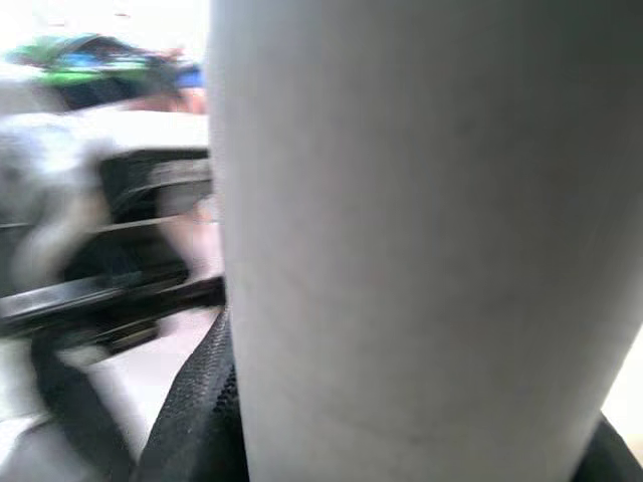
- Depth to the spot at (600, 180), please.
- The estimated depth of the spot at (600, 180) from the camera is 45 mm.
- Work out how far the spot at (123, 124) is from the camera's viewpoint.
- Along the camera's viewing axis, the spot at (123, 124) is 117 mm out.
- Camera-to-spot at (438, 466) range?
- The camera sees the spot at (438, 466) at a depth of 59 mm.
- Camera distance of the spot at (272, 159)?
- The range from the camera to the spot at (272, 159) is 50 mm.
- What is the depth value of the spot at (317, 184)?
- The spot at (317, 184) is at a depth of 48 mm.
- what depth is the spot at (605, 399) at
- The camera is separated from the spot at (605, 399) by 64 mm.
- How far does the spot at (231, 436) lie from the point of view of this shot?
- The z-distance from the camera to the spot at (231, 436) is 62 mm.
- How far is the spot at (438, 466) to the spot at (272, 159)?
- In the real scene, the spot at (438, 466) and the spot at (272, 159) are separated by 49 mm, point to point.
